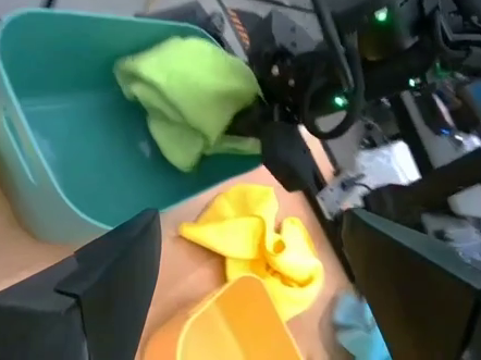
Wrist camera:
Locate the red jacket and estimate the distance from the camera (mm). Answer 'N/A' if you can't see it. N/A
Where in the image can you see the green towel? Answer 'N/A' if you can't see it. [187, 94]
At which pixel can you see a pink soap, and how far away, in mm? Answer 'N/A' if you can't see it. N/A
